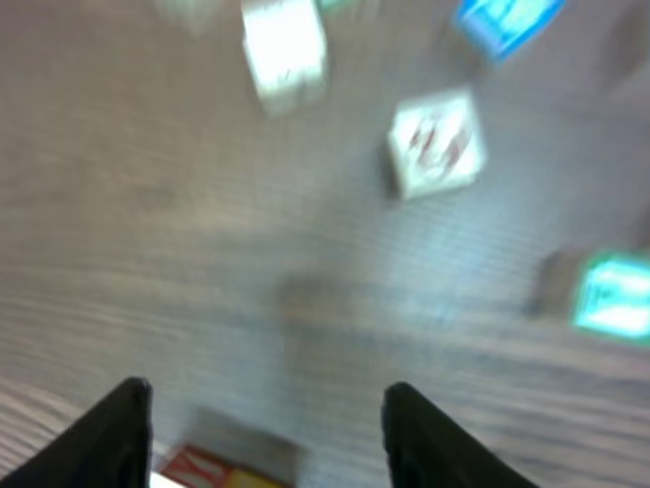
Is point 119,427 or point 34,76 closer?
point 119,427

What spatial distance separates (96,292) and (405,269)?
16.0 cm

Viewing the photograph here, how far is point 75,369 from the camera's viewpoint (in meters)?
0.220

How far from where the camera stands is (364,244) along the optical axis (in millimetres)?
215

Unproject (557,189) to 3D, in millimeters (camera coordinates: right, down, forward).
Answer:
(105, -25, 211)

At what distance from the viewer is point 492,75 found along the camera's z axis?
0.216 metres

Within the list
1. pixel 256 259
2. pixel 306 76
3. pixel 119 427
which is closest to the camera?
pixel 119 427

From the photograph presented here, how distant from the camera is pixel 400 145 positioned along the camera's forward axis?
184 millimetres

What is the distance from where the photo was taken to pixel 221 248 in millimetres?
219

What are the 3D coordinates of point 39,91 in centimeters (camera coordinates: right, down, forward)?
(-16.1, -8.7, 23.2)

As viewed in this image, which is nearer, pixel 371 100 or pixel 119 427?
pixel 119 427

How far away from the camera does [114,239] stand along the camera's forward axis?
22.3 centimetres

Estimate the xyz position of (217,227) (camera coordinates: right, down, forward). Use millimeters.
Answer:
(-55, -9, 220)

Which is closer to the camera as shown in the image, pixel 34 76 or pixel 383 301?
pixel 383 301

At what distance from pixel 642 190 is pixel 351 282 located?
0.442 feet

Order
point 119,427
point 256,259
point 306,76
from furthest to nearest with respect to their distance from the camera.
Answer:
point 256,259, point 306,76, point 119,427

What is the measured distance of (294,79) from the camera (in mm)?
192

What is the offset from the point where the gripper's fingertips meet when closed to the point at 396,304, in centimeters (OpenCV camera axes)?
(4.3, -0.6, 11.7)

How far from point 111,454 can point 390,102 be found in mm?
194

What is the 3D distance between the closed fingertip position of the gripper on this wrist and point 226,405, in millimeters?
134

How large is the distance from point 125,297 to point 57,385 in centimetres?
6.1

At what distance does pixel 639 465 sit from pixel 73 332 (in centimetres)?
27.3

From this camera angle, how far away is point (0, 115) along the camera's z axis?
0.763ft

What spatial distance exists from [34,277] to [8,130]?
0.282ft

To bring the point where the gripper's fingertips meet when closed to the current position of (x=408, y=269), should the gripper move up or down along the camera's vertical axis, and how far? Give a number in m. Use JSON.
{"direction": "up", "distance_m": 0.023}

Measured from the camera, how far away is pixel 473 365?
0.208m

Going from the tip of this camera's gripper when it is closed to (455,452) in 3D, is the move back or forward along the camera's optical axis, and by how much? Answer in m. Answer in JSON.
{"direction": "back", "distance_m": 0.028}
